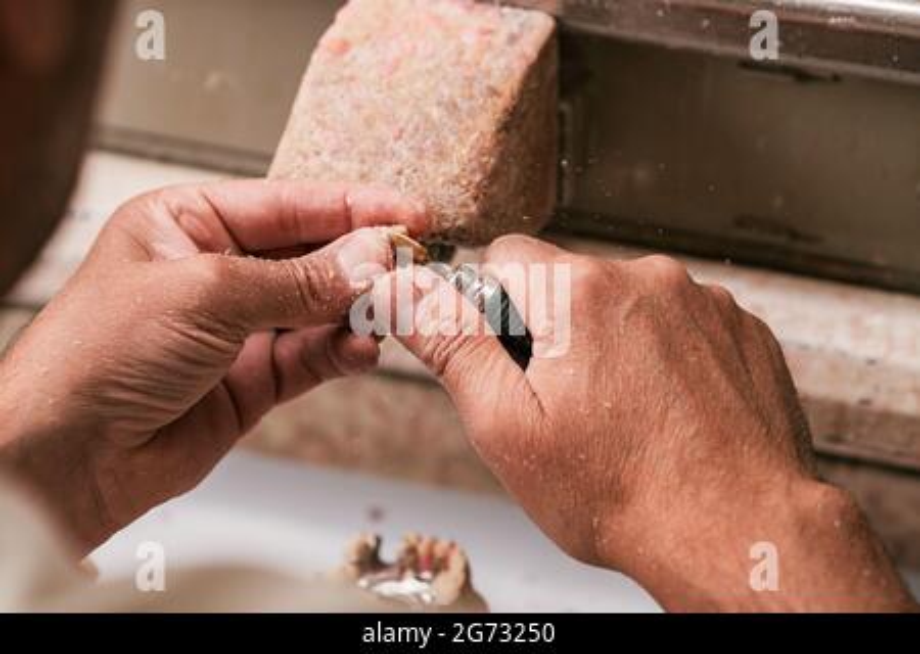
What depth would a depth sensor at the camera report for the dental handpiece?
65.2 centimetres.
camera to the spot at 148,534 distance pls
85.8 centimetres.
Is it the case that the spot at 152,556 is closer to the camera than the spot at 610,325? Return a boolean.
False
Is the spot at 665,485 less than 200 centimetres from the camera? Return a boolean.
True
If you stretched a string from the dental handpiece at pixel 481,299 straight to the spot at 148,534, how long would it be?
26.5 centimetres.
Distance, the spot at 152,556 to the spot at 665,485?
29.2 centimetres.
